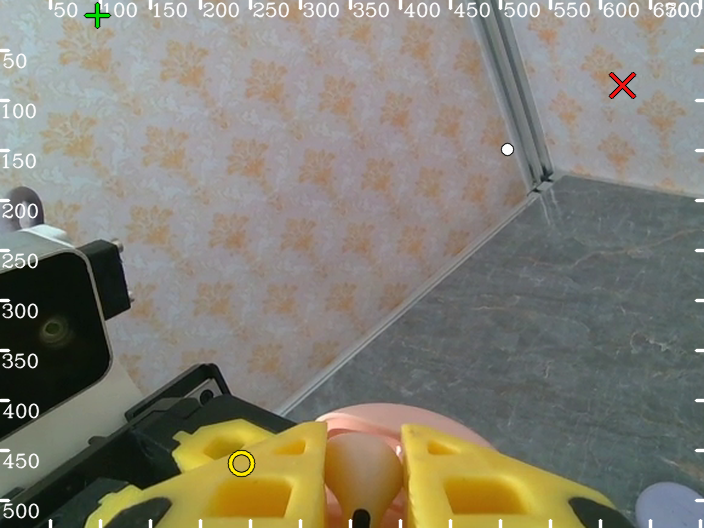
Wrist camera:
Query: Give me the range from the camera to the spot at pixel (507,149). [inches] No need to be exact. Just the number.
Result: 31
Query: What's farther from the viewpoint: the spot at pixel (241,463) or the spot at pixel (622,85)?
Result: spot at pixel (622,85)
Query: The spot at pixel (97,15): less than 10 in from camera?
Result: no
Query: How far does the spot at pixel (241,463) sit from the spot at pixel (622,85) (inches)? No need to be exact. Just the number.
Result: 27
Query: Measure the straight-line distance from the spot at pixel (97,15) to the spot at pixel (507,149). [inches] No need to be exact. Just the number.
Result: 23
